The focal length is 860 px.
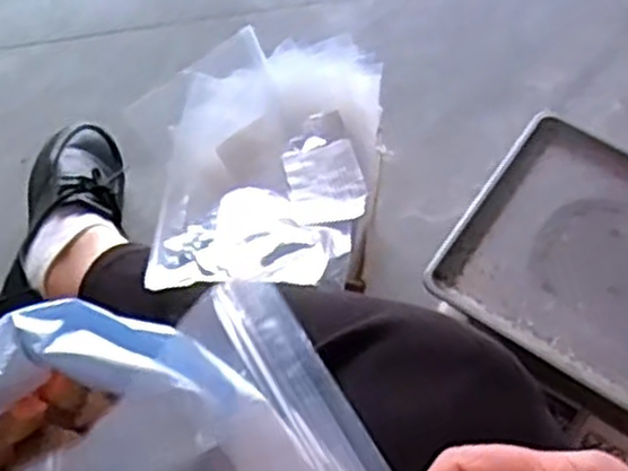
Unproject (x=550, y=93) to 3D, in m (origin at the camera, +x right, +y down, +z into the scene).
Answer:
(0.280, -0.169, 1.056)

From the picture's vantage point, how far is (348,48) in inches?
29.58

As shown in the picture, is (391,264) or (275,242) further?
(391,264)

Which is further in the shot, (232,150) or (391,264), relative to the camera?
(391,264)

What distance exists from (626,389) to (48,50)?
2.322 feet

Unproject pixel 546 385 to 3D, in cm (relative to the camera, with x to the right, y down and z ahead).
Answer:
(19.1, 12.5, 73.4)

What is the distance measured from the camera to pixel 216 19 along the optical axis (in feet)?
3.404

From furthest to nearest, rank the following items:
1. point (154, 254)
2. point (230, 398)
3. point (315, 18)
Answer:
point (315, 18) → point (154, 254) → point (230, 398)

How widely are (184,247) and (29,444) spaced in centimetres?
25.4

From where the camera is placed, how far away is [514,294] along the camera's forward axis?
759 millimetres

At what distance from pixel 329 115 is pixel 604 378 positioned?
315 millimetres

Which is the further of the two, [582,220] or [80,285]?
[582,220]

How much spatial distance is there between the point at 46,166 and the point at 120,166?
0.075 m

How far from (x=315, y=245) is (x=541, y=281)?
22.2cm

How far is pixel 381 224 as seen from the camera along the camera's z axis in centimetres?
92.9

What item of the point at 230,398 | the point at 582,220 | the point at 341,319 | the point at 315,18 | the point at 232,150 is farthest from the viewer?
the point at 315,18

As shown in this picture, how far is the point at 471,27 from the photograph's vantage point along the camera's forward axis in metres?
1.095

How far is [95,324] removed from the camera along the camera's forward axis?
1.312ft

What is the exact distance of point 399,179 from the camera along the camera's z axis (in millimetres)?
967

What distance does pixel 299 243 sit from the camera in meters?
0.669

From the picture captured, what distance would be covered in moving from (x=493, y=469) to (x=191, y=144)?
1.579ft

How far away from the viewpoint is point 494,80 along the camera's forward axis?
1.055 meters

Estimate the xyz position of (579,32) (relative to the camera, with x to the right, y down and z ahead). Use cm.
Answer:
(33.2, -25.5, 111.5)
